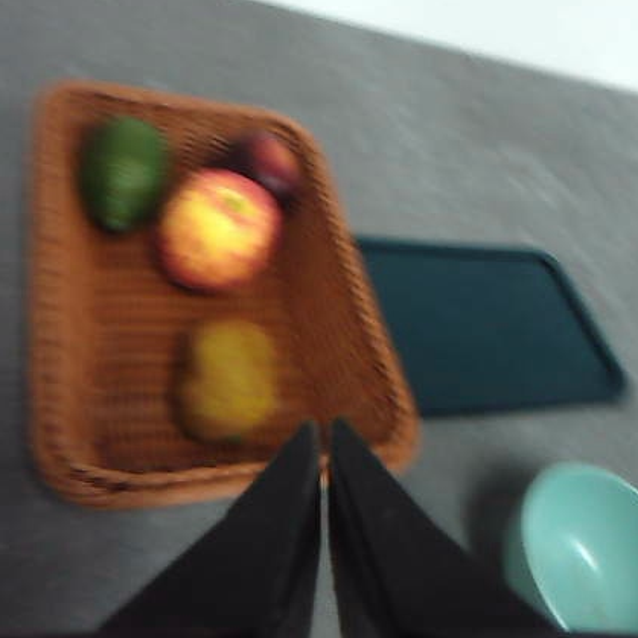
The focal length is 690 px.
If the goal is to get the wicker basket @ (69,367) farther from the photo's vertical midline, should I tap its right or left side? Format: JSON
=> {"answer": "right"}
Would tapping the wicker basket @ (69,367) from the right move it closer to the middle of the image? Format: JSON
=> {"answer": "no"}
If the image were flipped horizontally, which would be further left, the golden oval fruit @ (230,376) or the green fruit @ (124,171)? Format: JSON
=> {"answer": "the golden oval fruit"}
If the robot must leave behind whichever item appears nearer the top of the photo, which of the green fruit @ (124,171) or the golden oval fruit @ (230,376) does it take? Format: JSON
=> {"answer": "the golden oval fruit"}
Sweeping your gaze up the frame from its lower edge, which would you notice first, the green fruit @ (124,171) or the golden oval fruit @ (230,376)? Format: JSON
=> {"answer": "the golden oval fruit"}
